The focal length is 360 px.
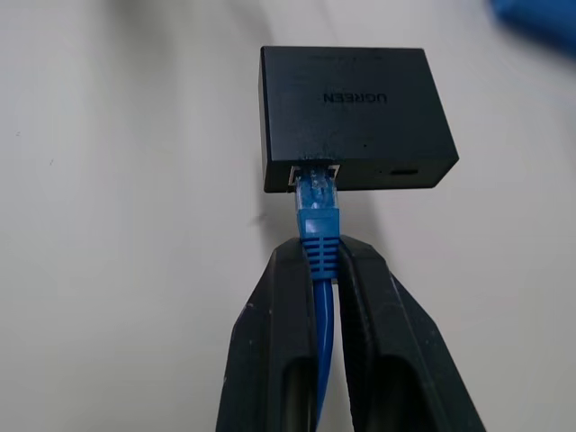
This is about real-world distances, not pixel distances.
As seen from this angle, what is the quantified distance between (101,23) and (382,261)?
0.634 ft

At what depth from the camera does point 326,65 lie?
11.1 cm

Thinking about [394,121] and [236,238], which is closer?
[394,121]

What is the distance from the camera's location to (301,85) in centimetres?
10.7

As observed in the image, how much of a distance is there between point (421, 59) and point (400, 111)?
25 millimetres

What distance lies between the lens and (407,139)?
0.338 feet

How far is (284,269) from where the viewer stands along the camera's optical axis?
0.248 ft

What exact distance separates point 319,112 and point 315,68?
0.056 feet

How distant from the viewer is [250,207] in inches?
6.09

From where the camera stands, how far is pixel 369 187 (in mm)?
114

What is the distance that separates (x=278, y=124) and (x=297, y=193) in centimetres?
2.1

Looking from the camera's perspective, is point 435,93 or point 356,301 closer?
point 356,301

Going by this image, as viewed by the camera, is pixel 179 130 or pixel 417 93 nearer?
pixel 417 93

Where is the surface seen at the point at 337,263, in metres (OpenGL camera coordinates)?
(0.014, -0.012, -0.091)

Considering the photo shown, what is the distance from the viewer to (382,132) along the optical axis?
103mm

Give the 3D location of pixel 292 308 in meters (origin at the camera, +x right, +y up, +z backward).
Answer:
(0.002, -0.017, -0.065)

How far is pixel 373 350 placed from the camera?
61 millimetres
